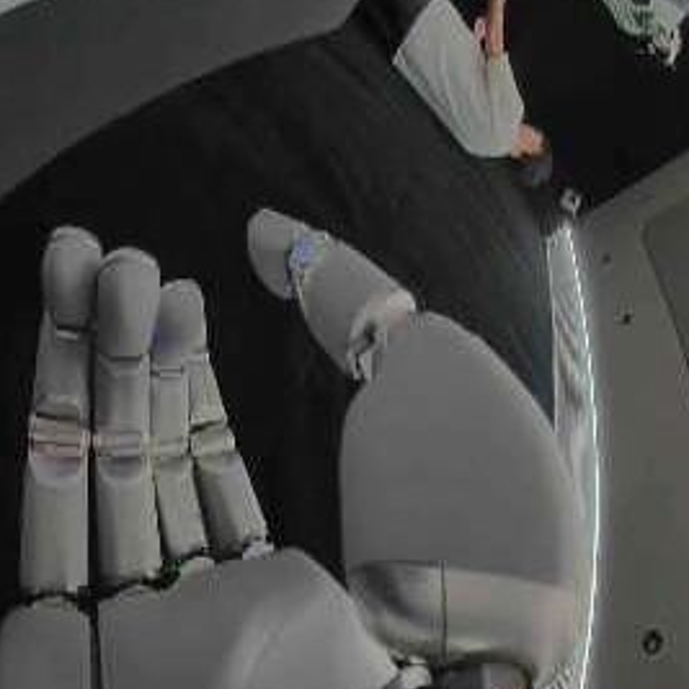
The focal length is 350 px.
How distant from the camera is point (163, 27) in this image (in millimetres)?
243

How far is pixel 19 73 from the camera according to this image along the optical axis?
135 mm

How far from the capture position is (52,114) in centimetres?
19.3

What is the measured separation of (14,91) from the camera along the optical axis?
0.14 meters

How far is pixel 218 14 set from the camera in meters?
0.30

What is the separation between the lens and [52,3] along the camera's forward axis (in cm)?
12.3

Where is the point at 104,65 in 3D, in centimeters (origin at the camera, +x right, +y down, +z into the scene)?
(-19.2, -19.4, 21.1)

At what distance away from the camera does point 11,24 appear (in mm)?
105

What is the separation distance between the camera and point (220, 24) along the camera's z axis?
1.056 ft

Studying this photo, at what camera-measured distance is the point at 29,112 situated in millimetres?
166
